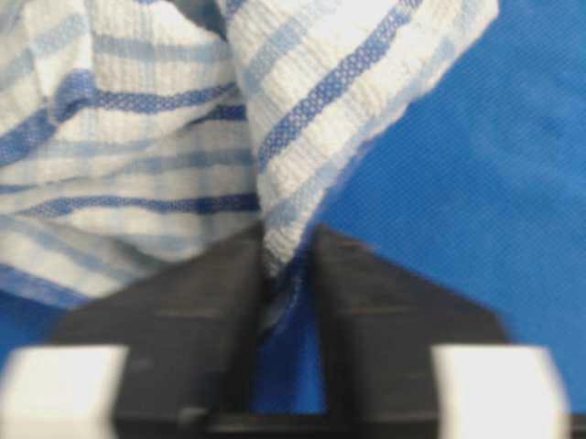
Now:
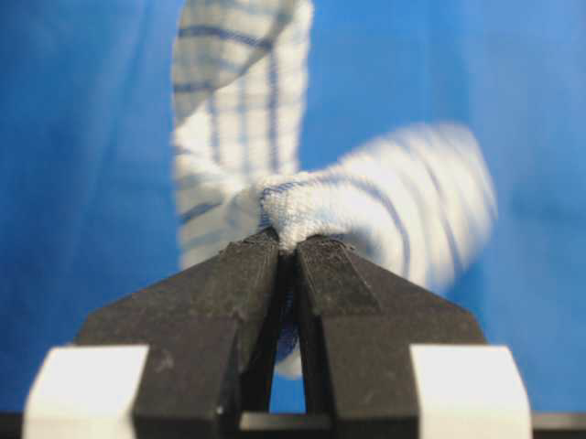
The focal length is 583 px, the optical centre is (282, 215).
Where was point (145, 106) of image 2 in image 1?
out of view
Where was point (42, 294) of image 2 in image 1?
out of view
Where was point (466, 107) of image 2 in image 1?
out of view
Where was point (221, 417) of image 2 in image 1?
on the gripper
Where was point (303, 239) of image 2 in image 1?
moved
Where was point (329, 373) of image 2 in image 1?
on the gripper
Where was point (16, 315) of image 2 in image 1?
out of view
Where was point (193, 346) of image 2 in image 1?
on the gripper
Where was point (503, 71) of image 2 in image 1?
out of view
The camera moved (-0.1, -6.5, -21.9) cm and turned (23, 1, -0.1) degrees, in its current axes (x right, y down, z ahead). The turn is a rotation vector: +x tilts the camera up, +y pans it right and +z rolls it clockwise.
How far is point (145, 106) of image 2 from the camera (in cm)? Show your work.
In image 1: out of view, so can't triangulate
Depth by eye ≈ 49.7 cm
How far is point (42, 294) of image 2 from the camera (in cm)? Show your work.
In image 1: out of view, so can't triangulate
Depth by eye ≈ 40.5 cm
